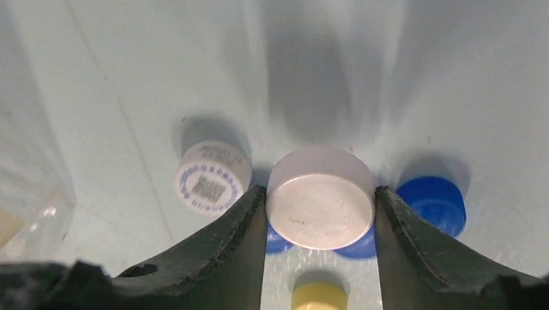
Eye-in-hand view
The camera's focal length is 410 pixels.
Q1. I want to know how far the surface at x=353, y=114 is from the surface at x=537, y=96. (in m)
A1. about 0.067 meters

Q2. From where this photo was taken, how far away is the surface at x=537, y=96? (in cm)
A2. about 13.5 centimeters

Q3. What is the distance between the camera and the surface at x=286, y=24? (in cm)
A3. about 13.8 centimeters

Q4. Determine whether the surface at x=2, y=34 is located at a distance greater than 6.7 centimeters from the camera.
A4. yes

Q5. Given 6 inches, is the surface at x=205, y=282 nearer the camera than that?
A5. yes

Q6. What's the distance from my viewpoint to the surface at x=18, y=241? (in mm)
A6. about 229 millimeters

